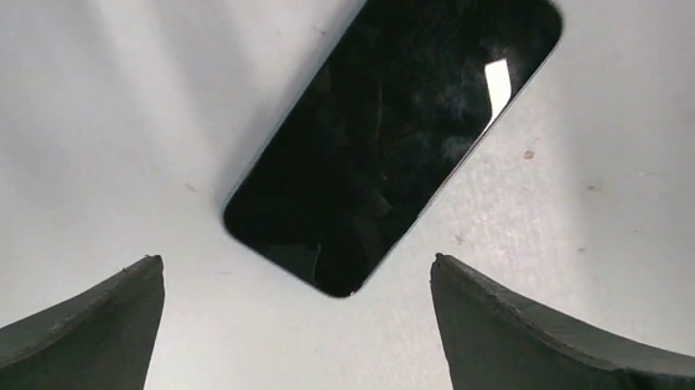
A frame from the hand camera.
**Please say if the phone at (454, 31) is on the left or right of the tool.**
right

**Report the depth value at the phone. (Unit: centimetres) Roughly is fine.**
18 centimeters

